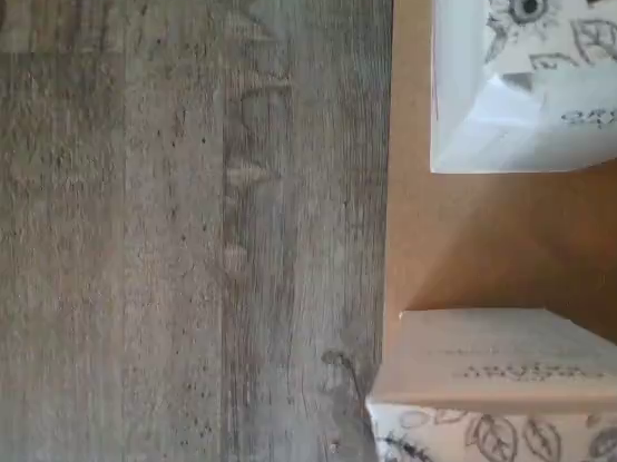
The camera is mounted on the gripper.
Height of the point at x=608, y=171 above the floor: 7.5 cm
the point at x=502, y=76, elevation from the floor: 25.4 cm
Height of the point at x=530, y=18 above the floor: 25.7 cm
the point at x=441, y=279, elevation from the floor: 7.2 cm
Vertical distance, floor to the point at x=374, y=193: 0.0 cm
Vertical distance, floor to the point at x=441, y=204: 7.2 cm
